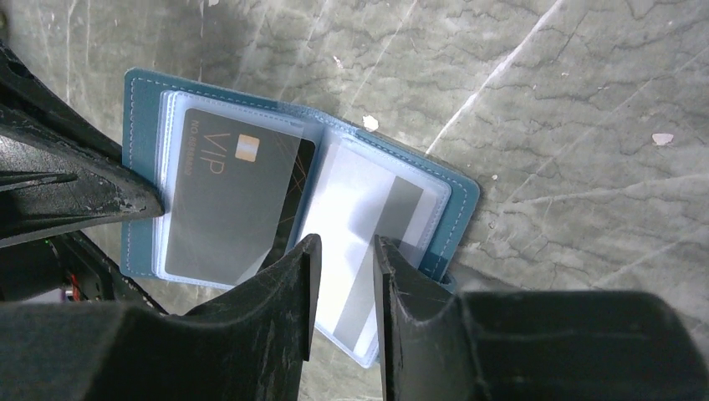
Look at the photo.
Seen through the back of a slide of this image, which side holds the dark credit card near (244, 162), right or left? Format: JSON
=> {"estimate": "right"}
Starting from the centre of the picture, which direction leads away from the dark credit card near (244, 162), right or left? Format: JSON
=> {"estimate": "right"}
